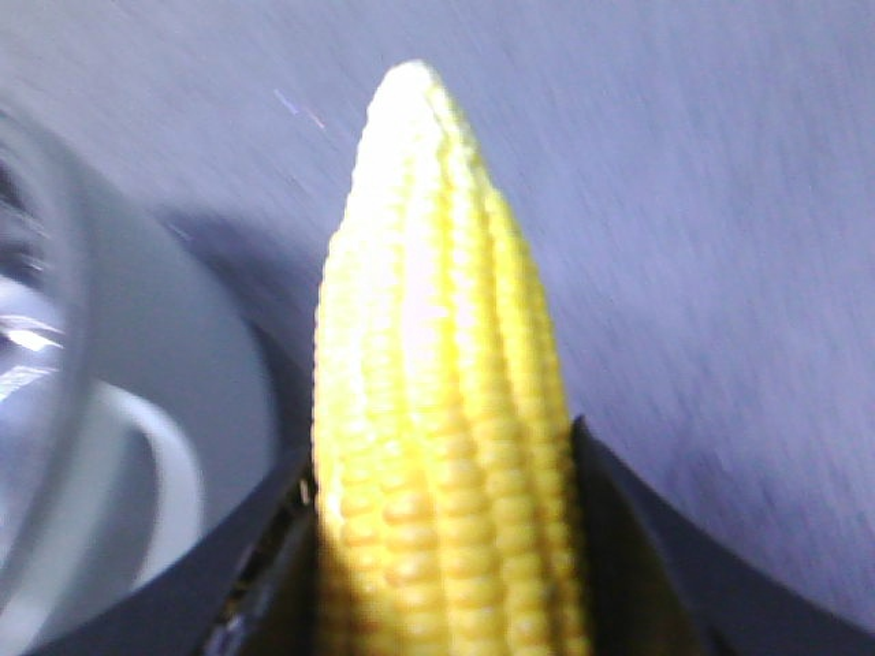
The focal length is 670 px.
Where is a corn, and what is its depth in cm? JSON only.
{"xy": [451, 515], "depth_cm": 8.0}
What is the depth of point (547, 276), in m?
0.303
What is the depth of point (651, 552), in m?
0.075
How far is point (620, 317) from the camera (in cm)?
28.6
